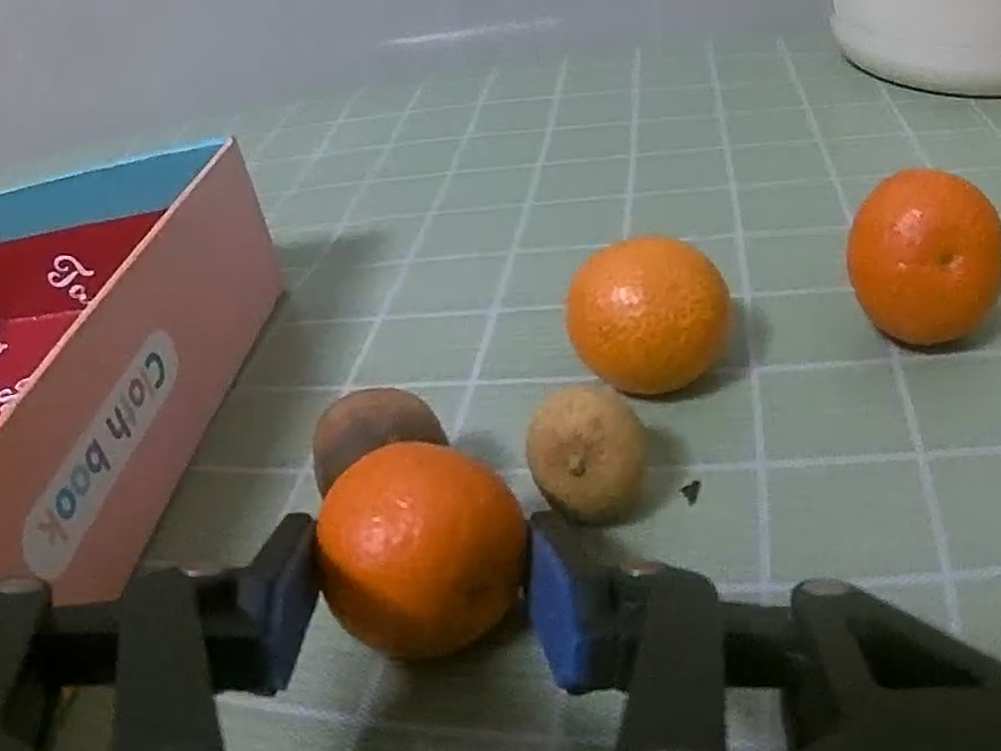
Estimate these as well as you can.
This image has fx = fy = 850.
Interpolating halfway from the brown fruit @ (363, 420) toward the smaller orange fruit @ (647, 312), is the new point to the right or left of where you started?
right
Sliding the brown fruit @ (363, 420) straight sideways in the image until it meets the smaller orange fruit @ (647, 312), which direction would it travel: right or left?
right
